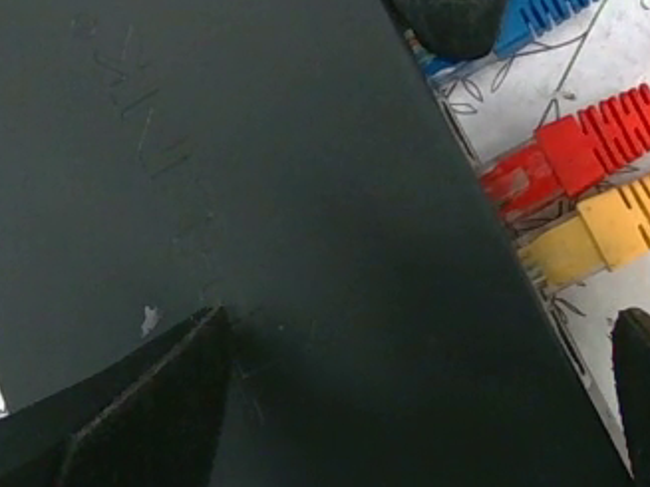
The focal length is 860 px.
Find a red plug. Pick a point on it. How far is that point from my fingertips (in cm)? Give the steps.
Where the fingertips would meet: at (425, 317), depth ~ 14.9 cm
Red plug: at (599, 140), depth ~ 15.0 cm
Forward = object depth - fingertip depth = 15.0 - 14.9 = 0.1 cm
Right of the fingertips ~ 3.1 cm
Down from the fingertips ~ -3.1 cm
Total distance = sqrt(forward**2 + right**2 + down**2) = sqrt(0.1**2 + 3.1**2 + (-3.1)**2) = 4.4 cm
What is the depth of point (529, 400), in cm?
13.9
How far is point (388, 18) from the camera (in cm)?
15.0
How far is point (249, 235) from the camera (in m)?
0.152
